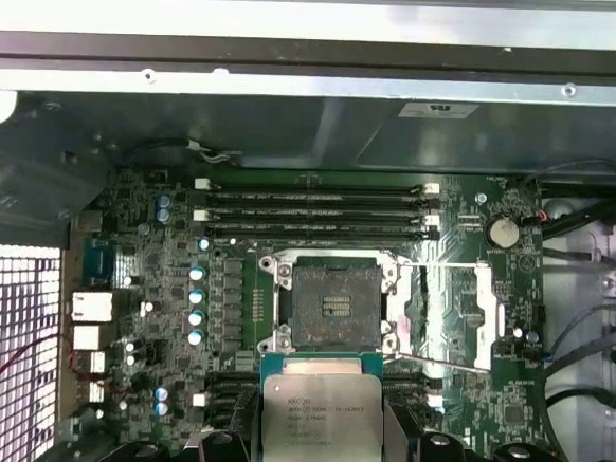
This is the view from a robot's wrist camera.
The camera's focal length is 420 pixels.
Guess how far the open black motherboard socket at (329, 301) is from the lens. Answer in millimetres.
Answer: Somewhere near 278 millimetres.
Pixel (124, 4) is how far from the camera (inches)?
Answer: 12.0 inches.
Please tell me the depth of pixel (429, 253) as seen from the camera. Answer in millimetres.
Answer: It's about 287 millimetres away.
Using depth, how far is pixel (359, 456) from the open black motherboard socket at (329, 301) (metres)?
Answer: Roughly 0.136 metres in a straight line.
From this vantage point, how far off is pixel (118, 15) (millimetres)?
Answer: Approximately 304 millimetres.
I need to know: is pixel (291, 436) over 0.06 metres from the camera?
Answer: yes
